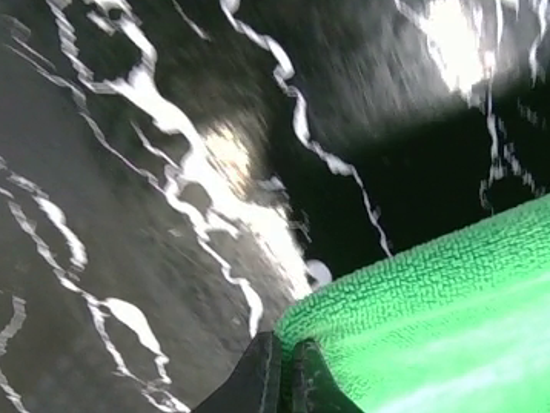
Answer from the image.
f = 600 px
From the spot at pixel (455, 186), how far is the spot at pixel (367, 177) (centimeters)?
Approximately 3 cm.
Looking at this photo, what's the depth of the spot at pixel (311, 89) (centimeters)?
Roughly 18 cm.
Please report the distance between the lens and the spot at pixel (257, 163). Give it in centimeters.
That's 19 cm.
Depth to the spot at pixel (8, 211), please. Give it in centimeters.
20 cm from the camera.
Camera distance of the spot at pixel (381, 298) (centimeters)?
I'd estimate 13 cm.
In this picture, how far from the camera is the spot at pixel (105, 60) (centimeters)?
It's roughly 18 cm from the lens.
